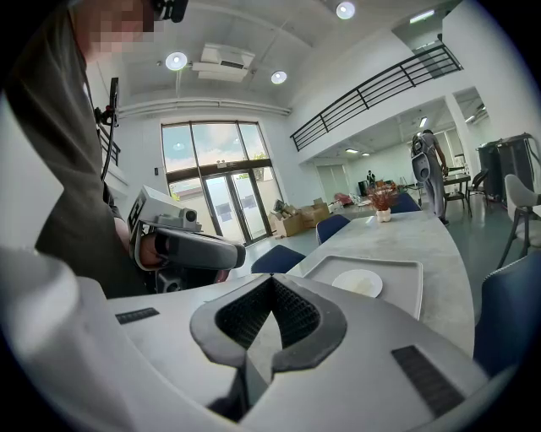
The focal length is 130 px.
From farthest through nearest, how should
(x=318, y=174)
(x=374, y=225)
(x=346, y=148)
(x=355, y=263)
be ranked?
(x=318, y=174) → (x=346, y=148) → (x=374, y=225) → (x=355, y=263)

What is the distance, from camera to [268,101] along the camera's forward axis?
4.150 meters

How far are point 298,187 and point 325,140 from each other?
195.9 centimetres

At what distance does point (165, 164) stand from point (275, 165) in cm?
351.9

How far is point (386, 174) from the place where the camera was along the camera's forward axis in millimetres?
4546

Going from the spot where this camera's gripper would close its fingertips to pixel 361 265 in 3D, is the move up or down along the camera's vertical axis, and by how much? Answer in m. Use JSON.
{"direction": "down", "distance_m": 0.149}

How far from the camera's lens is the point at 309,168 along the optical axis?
17.194ft

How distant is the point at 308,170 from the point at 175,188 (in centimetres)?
484.9

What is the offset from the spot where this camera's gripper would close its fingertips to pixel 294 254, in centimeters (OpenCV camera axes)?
(14.4, 20.1, 63.4)

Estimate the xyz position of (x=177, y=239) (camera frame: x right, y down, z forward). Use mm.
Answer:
(-93, 27, 109)

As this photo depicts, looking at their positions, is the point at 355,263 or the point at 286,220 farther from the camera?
the point at 286,220

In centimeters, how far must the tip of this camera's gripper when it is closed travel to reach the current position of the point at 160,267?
13.6

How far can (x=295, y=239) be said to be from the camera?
3202 mm

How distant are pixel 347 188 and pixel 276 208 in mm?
4697

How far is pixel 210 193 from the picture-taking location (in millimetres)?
3468

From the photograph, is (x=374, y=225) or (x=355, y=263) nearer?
(x=355, y=263)

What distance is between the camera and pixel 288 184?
456.9cm

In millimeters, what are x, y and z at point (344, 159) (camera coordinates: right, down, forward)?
(3774, -2724, 5851)

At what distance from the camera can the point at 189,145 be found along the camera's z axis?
3235mm

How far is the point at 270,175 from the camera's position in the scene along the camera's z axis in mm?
4519

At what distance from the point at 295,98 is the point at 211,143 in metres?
3.714

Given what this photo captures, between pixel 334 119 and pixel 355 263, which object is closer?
pixel 355 263

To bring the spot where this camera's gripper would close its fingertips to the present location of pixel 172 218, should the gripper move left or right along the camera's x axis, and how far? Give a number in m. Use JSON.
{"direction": "left", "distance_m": 0.125}

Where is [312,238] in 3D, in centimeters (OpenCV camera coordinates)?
(94.8, 61.2, 287.6)

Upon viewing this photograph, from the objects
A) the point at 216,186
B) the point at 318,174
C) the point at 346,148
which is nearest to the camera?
the point at 216,186

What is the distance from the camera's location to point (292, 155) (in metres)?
4.830

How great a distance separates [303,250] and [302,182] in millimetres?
3192
